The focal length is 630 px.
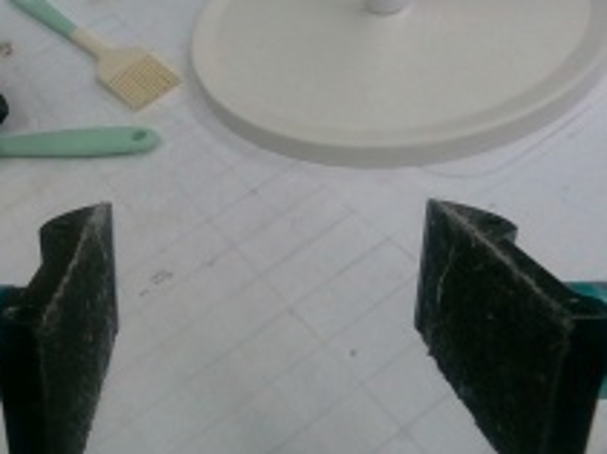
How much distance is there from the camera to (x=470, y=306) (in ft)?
0.308

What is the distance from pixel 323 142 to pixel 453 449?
133 mm

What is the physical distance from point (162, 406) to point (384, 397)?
0.075m

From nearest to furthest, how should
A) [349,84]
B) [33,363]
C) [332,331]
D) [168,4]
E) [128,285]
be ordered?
[33,363]
[332,331]
[128,285]
[349,84]
[168,4]

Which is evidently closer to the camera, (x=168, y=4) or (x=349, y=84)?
(x=349, y=84)

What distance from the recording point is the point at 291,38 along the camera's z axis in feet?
1.061

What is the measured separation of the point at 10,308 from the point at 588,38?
28.4 cm

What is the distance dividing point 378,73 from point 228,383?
15.9 centimetres

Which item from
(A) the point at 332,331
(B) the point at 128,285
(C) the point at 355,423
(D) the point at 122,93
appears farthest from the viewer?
(D) the point at 122,93

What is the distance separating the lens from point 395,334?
0.221m

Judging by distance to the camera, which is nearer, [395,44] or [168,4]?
[395,44]

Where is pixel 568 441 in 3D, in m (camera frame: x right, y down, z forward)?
(0.030, 0.025, 0.079)

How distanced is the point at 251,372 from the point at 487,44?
0.184 meters

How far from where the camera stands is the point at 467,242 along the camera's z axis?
0.094m

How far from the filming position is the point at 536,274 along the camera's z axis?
83 millimetres

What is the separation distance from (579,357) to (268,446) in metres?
0.144

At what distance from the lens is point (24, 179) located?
0.299 meters

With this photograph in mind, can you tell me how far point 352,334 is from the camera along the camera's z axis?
8.79 inches

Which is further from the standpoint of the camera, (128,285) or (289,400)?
(128,285)

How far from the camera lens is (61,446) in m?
0.073

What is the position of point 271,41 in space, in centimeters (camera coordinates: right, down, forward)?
(-1.7, -9.6, 32.5)

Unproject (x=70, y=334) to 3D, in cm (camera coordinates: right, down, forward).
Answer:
(-3.0, 1.4, 7.8)

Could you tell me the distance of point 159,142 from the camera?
302mm
